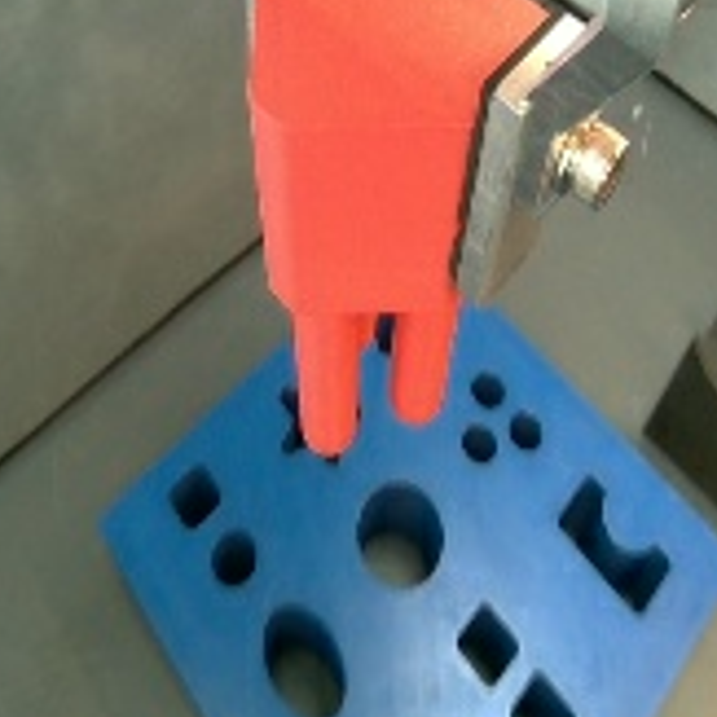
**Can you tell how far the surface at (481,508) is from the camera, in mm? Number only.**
355

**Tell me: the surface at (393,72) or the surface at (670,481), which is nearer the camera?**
surface at (393,72)

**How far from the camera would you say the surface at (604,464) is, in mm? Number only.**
369

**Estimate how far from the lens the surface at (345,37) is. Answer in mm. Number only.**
123

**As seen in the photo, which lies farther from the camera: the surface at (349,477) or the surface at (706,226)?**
surface at (706,226)

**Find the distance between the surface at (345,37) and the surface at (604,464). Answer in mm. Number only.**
291

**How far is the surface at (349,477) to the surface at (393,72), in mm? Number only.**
255

